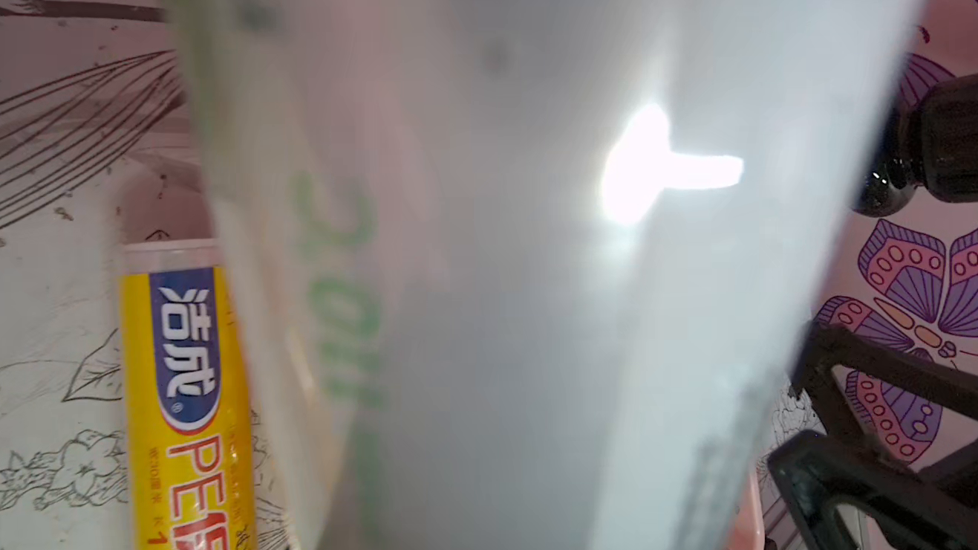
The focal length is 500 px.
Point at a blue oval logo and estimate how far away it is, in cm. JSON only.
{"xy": [182, 292], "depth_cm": 16.9}
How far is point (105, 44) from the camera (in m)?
0.194
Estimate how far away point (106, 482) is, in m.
0.191
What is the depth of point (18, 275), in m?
0.178
